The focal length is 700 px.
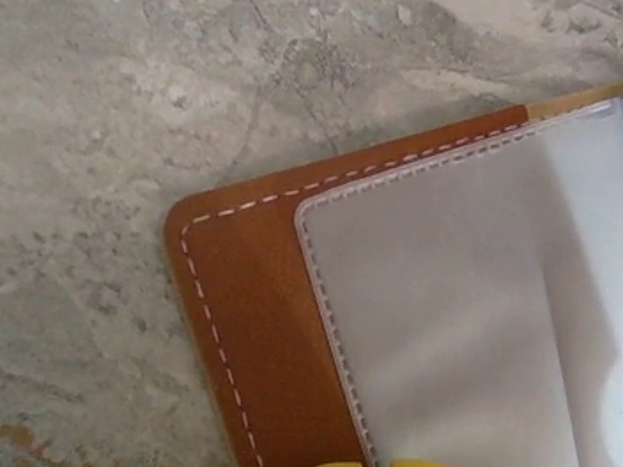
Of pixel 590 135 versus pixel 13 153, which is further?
pixel 590 135

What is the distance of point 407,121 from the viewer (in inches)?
4.12

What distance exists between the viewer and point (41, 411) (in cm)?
8.5

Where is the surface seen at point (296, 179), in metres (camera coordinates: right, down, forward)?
(-0.002, -0.007, 0.096)

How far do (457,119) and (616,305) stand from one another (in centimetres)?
3.8

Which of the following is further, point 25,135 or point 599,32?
point 599,32

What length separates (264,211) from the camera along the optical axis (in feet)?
0.307

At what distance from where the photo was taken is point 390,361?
0.314ft

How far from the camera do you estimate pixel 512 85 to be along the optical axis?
112 mm

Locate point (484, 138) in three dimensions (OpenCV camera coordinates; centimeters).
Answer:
(2.6, -1.4, 10.2)

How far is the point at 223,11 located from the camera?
9.6 centimetres

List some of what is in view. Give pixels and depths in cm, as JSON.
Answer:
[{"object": "card holder", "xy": [239, 326], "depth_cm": 9.2}]

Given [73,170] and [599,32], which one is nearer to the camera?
[73,170]

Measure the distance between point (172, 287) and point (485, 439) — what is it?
0.049 metres

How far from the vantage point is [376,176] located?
0.098 m

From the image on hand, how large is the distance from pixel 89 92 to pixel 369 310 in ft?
0.151

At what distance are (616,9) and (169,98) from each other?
8.2 cm

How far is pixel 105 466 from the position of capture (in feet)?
0.284
